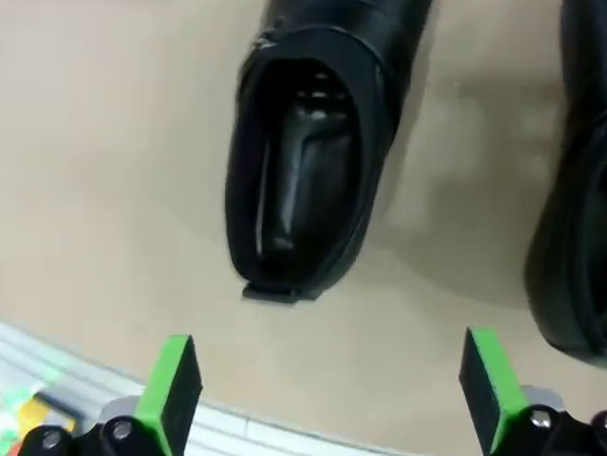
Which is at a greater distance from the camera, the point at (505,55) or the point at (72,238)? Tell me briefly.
The point at (72,238).

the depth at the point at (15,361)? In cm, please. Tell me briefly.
The camera is 58.3 cm from the point at (15,361).

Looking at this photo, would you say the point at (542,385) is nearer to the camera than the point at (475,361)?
No

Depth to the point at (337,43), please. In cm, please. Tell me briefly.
It's 18.8 cm away.

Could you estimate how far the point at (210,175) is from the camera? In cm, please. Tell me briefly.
31.5 cm from the camera.

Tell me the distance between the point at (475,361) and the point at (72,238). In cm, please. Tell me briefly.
The distance is about 31.7 cm.

